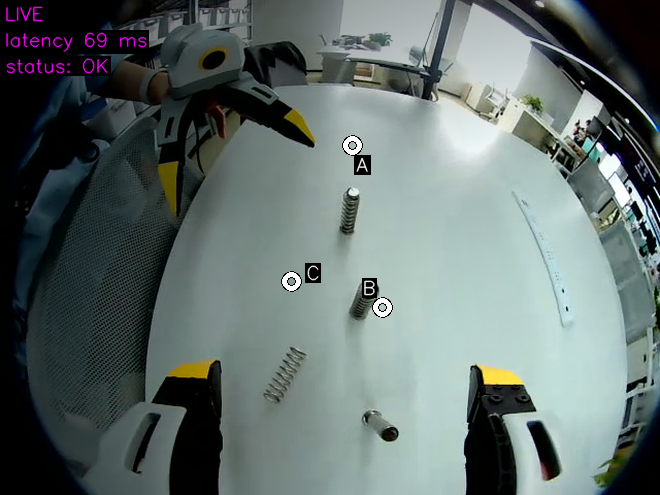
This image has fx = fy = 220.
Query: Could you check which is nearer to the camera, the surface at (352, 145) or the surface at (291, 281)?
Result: surface at (291, 281)
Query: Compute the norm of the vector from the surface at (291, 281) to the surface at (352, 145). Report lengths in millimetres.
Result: 260
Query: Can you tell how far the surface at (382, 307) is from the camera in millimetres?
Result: 207
